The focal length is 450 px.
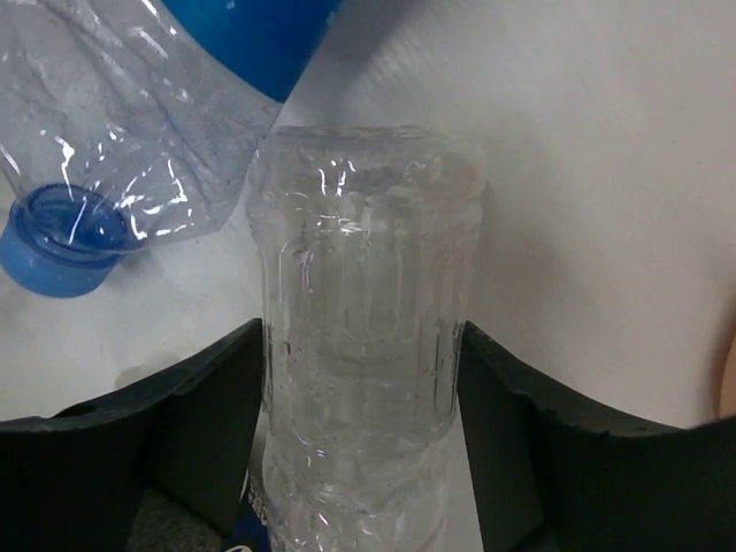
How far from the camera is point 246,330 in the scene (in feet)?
0.430

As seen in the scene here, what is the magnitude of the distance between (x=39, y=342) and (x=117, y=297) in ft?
0.137

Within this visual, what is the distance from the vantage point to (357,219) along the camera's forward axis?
5.01 inches

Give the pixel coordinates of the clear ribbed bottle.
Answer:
(365, 219)

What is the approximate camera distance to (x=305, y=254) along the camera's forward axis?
0.133 metres

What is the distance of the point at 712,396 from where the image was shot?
0.177 meters

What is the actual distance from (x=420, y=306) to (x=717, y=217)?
0.353ft

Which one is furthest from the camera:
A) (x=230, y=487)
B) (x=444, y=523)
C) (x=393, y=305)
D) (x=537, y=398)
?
(x=444, y=523)

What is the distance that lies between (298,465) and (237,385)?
0.175ft

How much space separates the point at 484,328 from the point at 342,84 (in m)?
0.100

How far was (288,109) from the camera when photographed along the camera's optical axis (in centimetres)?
14.6

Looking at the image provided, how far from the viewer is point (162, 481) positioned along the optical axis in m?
0.077

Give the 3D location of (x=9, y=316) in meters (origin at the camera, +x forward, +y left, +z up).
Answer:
(0.176, 0.145, -0.017)

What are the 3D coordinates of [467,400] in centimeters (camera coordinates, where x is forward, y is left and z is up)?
(12.7, -2.5, -3.6)

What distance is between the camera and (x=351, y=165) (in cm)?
12.5

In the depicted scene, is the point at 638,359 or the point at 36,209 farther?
the point at 638,359

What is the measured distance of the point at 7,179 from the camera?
0.517 ft

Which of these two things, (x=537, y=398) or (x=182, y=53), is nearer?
(x=537, y=398)
